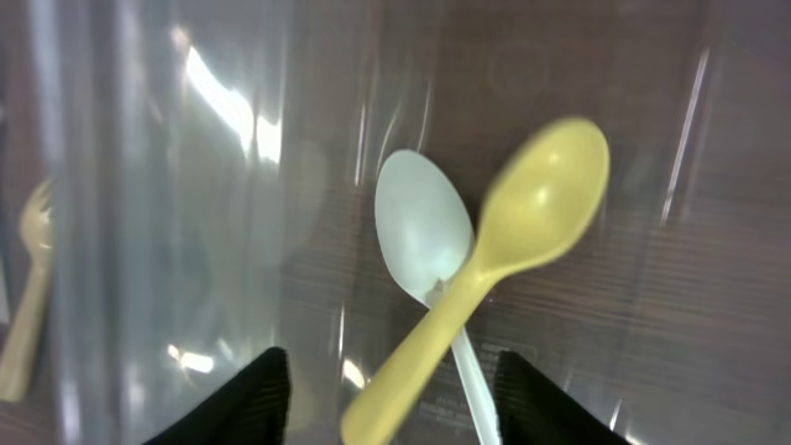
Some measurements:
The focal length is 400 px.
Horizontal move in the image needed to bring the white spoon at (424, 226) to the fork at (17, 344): left.
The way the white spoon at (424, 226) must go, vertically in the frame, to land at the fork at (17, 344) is down.
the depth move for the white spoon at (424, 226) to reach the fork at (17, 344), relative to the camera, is farther
